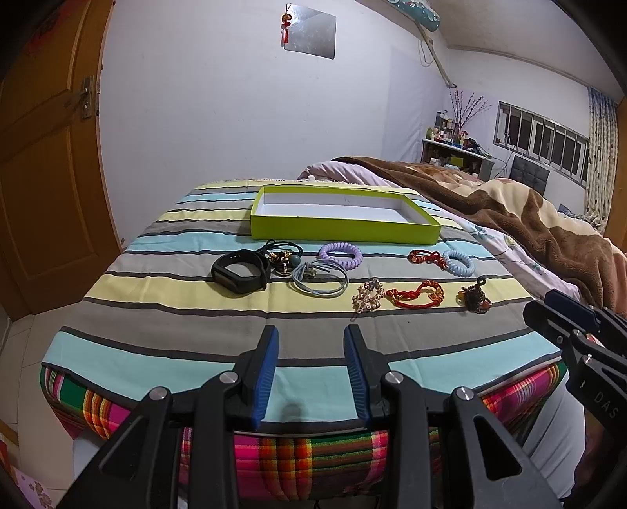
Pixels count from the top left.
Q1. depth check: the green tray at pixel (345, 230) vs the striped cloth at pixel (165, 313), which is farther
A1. green tray

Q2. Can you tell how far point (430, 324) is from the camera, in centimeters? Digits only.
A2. 20.0

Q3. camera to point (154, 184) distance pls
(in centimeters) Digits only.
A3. 106.7

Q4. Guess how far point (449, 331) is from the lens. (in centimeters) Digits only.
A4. 19.3

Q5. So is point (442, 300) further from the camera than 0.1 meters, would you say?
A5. Yep

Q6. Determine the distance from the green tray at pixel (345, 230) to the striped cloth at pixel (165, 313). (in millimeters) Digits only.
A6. 238

